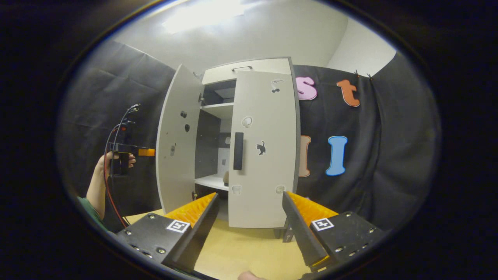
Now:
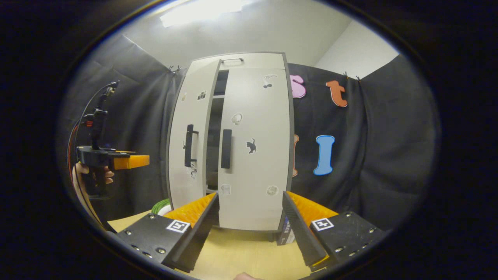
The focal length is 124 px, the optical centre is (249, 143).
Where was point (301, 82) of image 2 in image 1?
[312, 84]
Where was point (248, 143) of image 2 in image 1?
[258, 145]
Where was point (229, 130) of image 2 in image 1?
[241, 133]
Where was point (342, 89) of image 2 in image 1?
[354, 88]
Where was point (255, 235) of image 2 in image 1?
[264, 232]
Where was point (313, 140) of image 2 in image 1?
[326, 141]
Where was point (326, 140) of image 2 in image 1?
[338, 141]
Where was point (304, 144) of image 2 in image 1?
[317, 145]
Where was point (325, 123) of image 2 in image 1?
[338, 123]
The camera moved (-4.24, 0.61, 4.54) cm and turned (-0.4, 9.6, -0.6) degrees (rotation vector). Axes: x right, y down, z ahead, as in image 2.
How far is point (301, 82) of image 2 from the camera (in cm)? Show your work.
In image 1: (312, 84)
Lens distortion: too large to triangulate
Estimated depth ~ 77.8 cm
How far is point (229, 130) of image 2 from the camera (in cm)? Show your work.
In image 1: (241, 133)
Lens distortion: small
Without the rotation = (241, 133) rotated by (0.4, -9.6, 0.6) degrees = (220, 132)
Disparity in x = 220 - 229 = -9 px, too small to triangulate
Estimated depth ~ 44.0 cm
